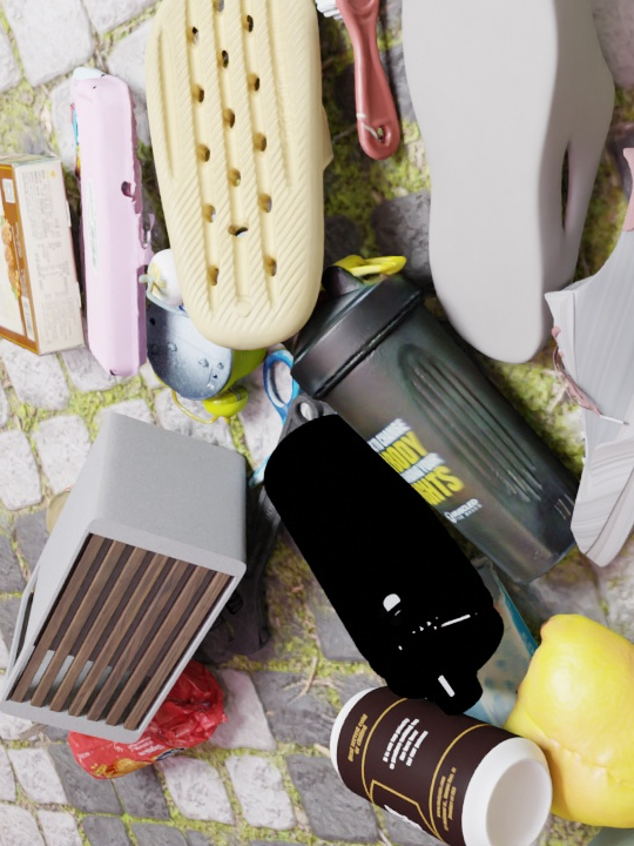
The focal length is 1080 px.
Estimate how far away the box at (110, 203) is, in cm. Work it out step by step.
Edges: (104, 73), (124, 377)
True size across the line of sight: about 21.9 cm
Size in the image = sqrt((124 - 104)^2 + (377 - 73)^2) = 305 px
Depth = focal length * true size / size in the image = 1080 * 21.9 / 305 = 77.5 cm
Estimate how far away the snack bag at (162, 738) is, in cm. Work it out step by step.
Edges: (82, 768), (221, 688)
True size across the line of sight: about 14.3 cm
Size in the image = sqrt((221 - 82)^2 + (768 - 688)^2) = 160 px
Depth = focal length * true size / size in the image = 1080 * 14.3 / 160 = 96.5 cm
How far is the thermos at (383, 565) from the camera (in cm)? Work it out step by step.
Edges: (286, 434), (477, 701)
True size across the line of sight: about 20.7 cm
Size in the image = sqrt((477 - 286)^2 + (701 - 434)^2) = 328 px
Depth = focal length * true size / size in the image = 1080 * 20.7 / 328 = 68.2 cm
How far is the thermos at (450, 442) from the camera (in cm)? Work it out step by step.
Edges: (315, 307), (573, 540)
True size across the line of sight: about 21.3 cm
Size in the image = sqrt((573 - 315)^2 + (540 - 307)^2) = 348 px
Depth = focal length * true size / size in the image = 1080 * 21.3 / 348 = 66.1 cm
